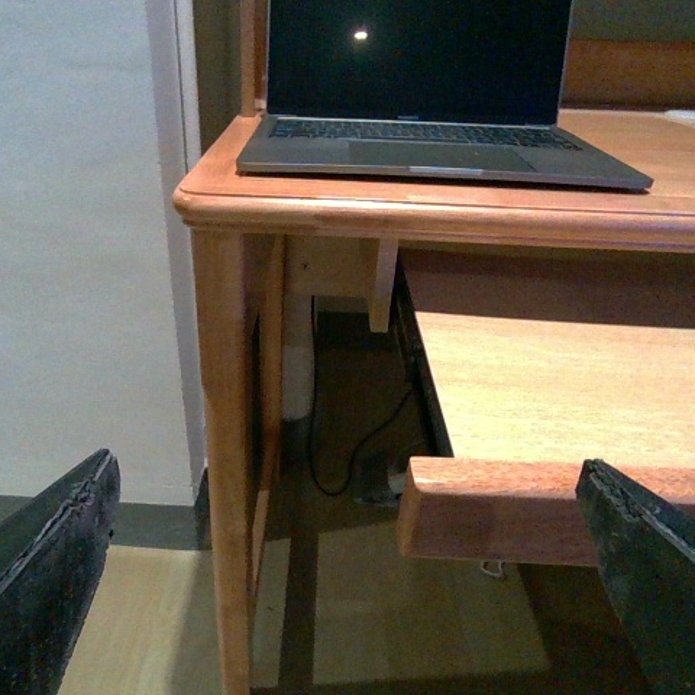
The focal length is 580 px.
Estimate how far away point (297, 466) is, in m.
1.181
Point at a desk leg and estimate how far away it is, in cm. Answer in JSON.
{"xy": [220, 259], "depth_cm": 41.0}
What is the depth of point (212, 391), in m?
0.474
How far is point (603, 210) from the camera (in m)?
0.369
